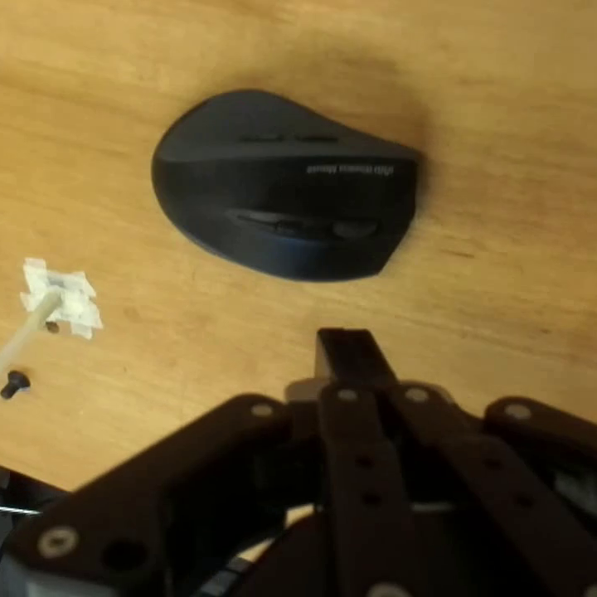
- Sweeping across the picture rightward, which of the mouse or the dark screw at pixel column 16, row 378 gets touched first?
- The dark screw
- Which side of the mouse, left or right, should a spoon go if it must sit between the mouse and the dark screw at pixel column 16, row 378 in the picture?
- Left
- If a second camera were placed far out along the first camera's view direction, facing back at it, which object would it see as more distant, the dark screw at pixel column 16, row 378 or the mouse?
- The mouse
